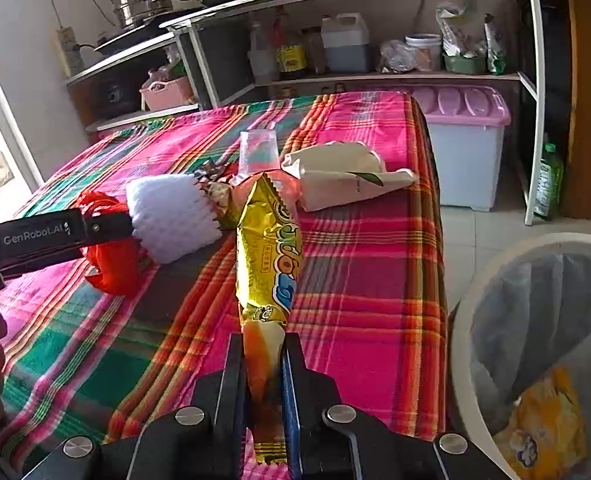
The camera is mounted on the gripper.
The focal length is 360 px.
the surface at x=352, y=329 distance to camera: 0.167 m
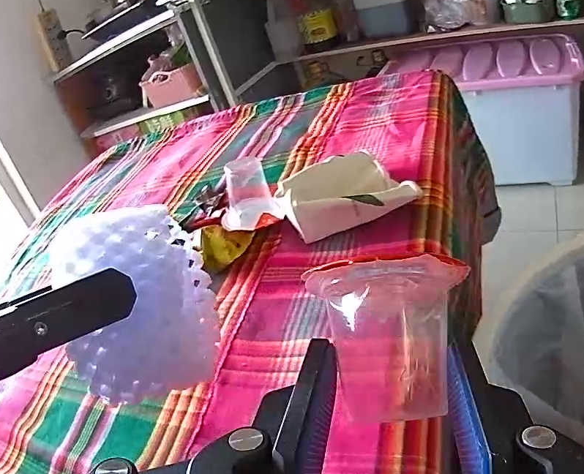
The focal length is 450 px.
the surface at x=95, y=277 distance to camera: 0.146 m
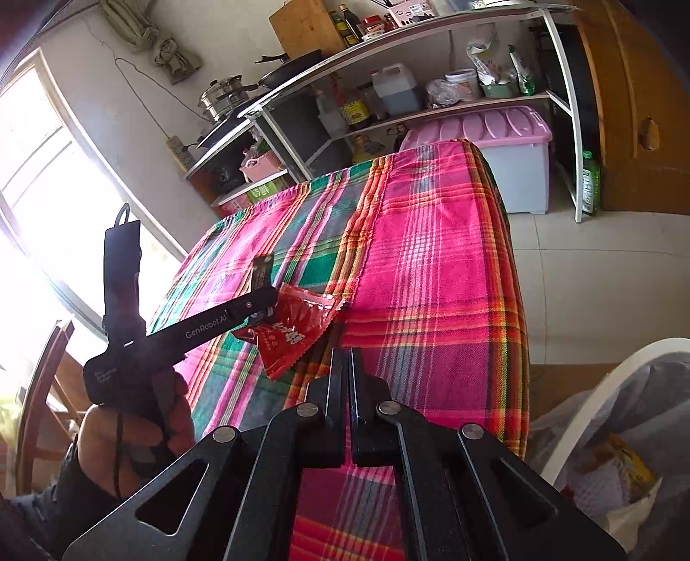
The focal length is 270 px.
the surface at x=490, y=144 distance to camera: 0.604 m
